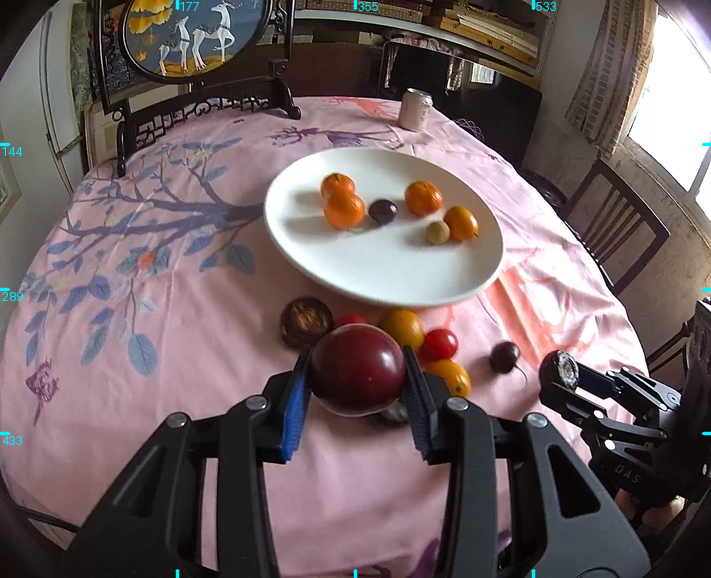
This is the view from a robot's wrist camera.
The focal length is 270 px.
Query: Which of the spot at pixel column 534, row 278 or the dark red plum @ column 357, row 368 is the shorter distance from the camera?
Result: dark red plum @ column 357, row 368
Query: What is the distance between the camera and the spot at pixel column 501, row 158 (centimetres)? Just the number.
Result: 48.8
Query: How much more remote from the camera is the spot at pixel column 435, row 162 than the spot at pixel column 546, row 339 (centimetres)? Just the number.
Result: 19.5
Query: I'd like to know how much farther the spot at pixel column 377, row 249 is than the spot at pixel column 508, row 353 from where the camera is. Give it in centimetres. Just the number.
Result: 7.3
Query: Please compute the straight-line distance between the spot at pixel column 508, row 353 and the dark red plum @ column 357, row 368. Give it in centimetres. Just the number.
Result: 16.1
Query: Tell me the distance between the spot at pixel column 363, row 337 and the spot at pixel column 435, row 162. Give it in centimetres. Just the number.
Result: 41.5
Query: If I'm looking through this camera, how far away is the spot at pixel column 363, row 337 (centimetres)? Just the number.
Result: 10.2
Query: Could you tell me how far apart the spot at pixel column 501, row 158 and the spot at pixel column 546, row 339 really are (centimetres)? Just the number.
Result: 43.5
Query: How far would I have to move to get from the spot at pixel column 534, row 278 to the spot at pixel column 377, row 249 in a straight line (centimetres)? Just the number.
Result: 19.7
